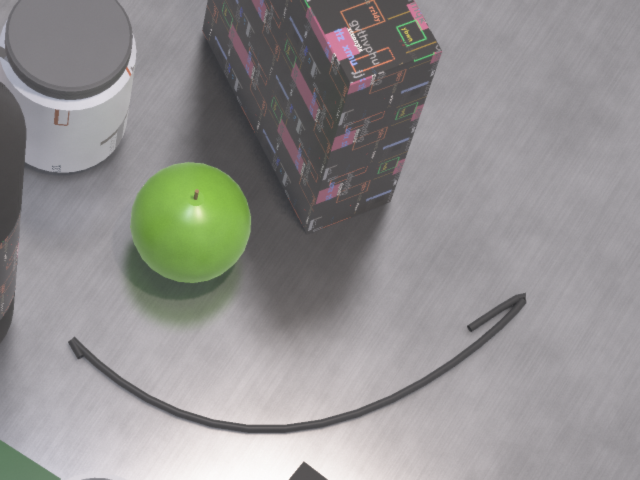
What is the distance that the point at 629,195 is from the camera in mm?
1843

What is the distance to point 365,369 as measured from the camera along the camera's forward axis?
1.767 metres

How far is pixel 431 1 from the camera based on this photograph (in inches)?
74.25

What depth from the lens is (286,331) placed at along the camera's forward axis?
1.771 meters

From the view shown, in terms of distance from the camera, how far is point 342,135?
1.682 meters

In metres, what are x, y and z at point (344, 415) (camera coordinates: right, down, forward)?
(0.015, 0.108, 1.747)

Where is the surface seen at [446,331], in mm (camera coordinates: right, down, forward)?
(80, 58, 1785)

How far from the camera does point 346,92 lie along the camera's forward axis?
163.0 cm

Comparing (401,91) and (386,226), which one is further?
(386,226)

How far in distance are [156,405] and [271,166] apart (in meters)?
0.184

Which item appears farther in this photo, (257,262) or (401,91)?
(257,262)

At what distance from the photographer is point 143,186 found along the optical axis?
1.747 metres

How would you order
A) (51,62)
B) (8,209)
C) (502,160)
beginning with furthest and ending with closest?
(502,160)
(51,62)
(8,209)

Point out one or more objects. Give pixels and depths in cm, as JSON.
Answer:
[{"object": "jar", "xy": [69, 78], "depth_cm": 170.2}]

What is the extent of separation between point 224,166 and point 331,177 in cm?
10.6

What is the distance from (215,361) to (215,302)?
0.040 meters

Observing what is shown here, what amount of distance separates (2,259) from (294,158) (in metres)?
0.227

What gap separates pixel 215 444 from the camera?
1.733m
